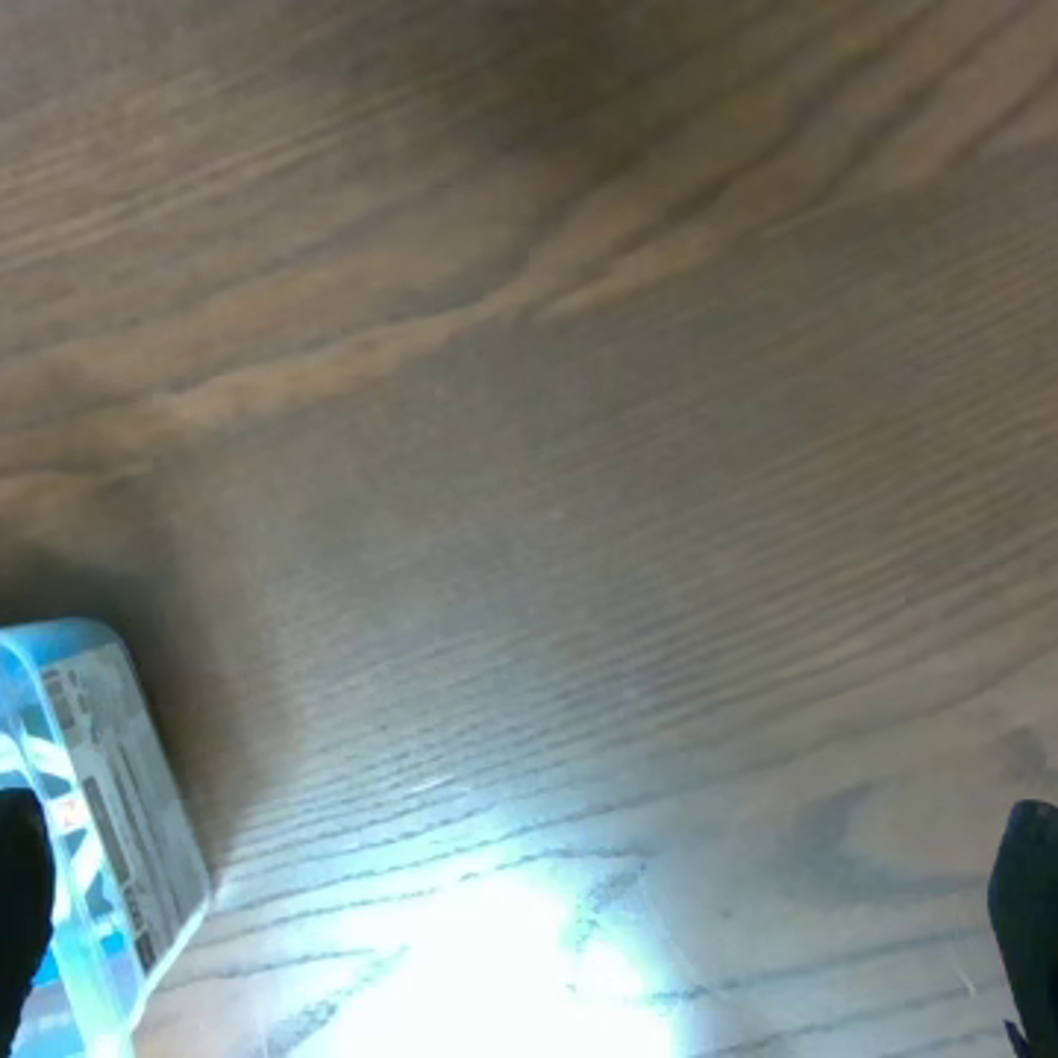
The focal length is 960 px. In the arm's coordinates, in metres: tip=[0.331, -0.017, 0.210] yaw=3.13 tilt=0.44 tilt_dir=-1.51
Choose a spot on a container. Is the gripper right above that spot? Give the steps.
Container: pixel (22, 695)
Where the gripper would land: (545, 640)
Offset right in the picture ≈ -0.137 m
Offset up in the picture ≈ -0.009 m
Picture right, in the arm's axes = (cos(yaw), sin(yaw)) = (cos(3.13), sin(3.13)) = (-1.000, 0.012)
Picture up, in the arm's axes = (-sin(yaw), cos(yaw)) = (-0.012, -1.000)
Move = offset right · picture right + offset up · picture up = -0.137 · (-1.000, 0.012) + (-0.009) · (-0.012, -1.000) = (0.137, 0.007) m
Goal = tip + move = (0.331, -0.017) + (0.137, 0.007) = (0.468, -0.010) m
Length of the move = √(0.137² + 0.007²) = 0.137 m
Lined up (within 0.02 m)? 0.137 ≥ 0.02, so no
